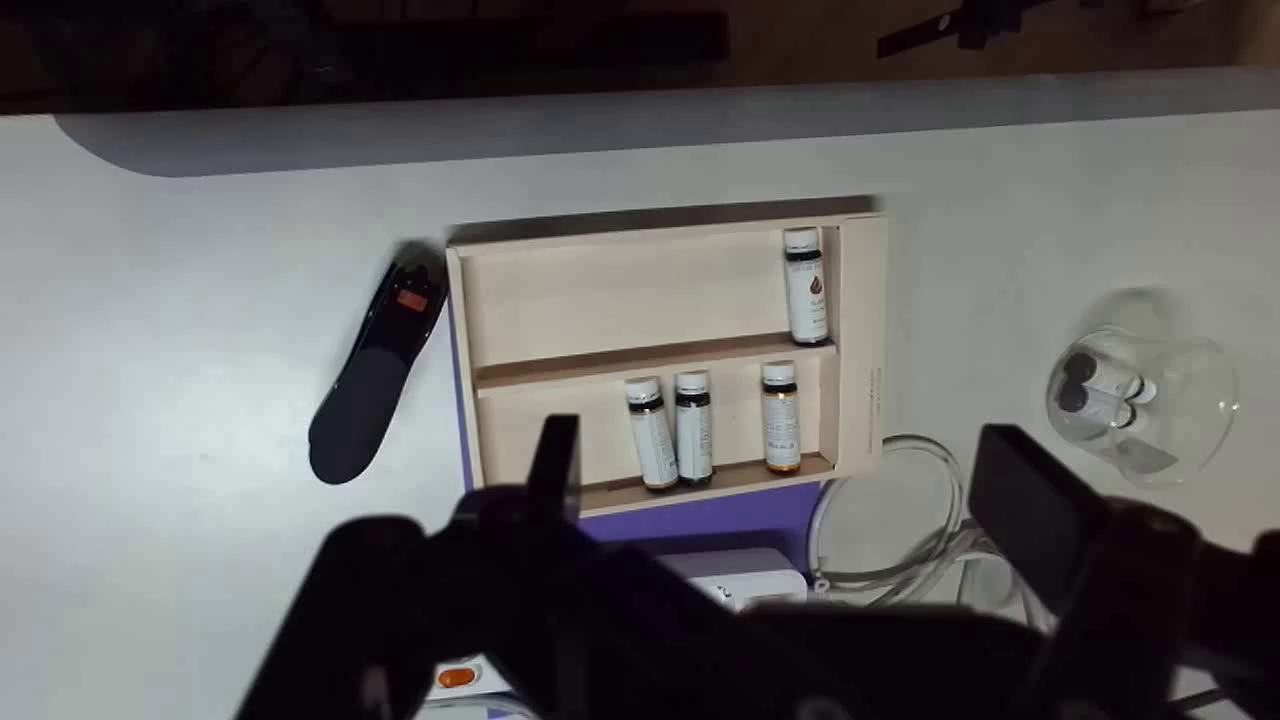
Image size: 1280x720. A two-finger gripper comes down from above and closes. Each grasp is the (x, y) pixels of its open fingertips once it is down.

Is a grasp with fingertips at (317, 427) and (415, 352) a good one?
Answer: No

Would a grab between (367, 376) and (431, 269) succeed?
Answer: No

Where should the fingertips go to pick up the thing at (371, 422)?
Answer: [[330, 349], [421, 388]]

